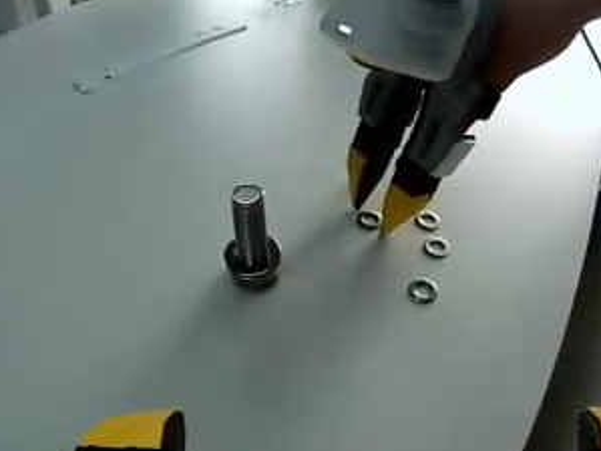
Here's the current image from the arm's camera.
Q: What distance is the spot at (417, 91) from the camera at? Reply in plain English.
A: Roughly 27.1 cm from the viewpoint.
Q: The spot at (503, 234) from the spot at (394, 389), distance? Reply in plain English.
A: About 17.2 cm, straight-line.
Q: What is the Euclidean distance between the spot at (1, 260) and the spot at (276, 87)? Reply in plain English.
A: I get 35.7 cm.
